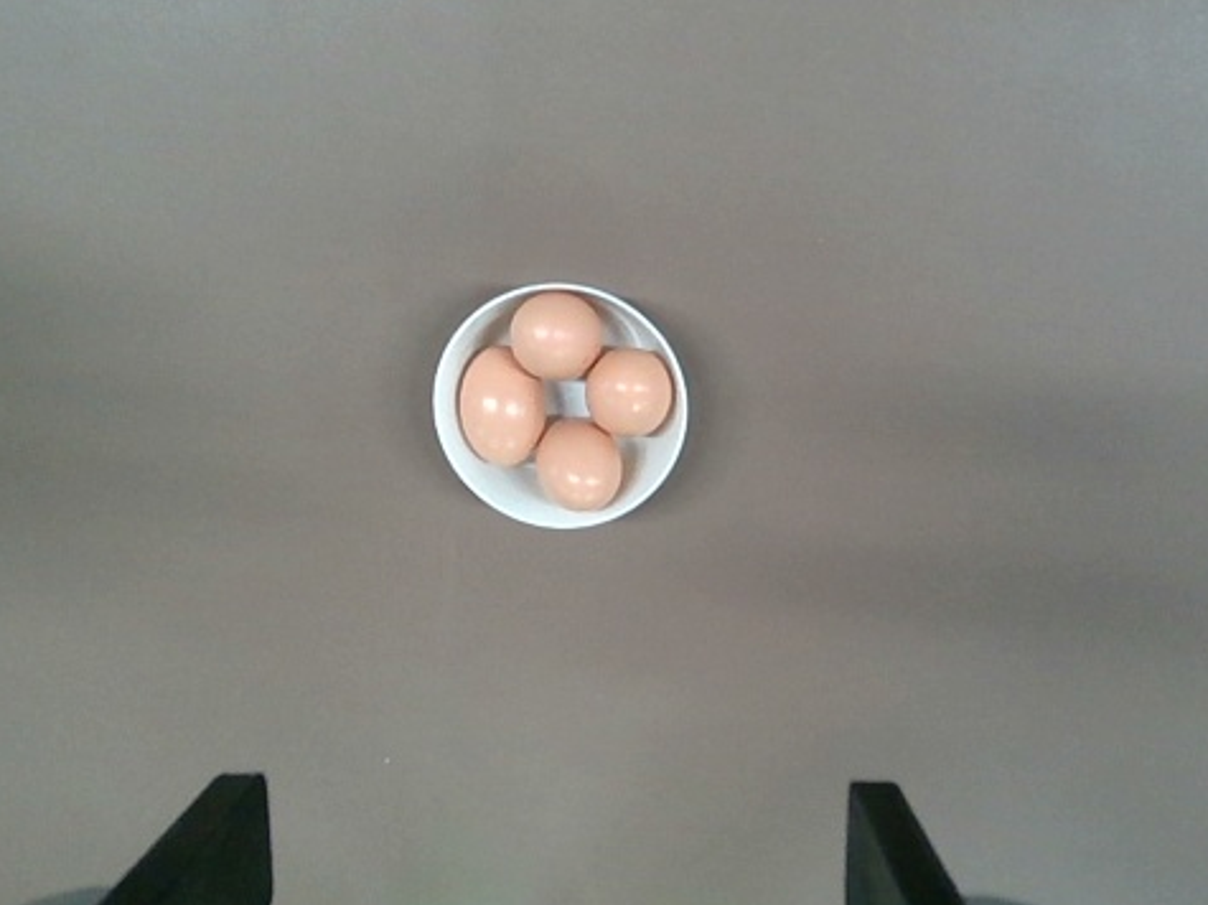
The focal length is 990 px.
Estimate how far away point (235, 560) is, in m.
0.545
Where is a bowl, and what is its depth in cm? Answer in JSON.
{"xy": [509, 491], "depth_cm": 48.9}
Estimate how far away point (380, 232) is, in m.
0.485
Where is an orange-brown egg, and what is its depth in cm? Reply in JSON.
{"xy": [578, 458], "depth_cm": 46.8}
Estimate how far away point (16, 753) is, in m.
0.592
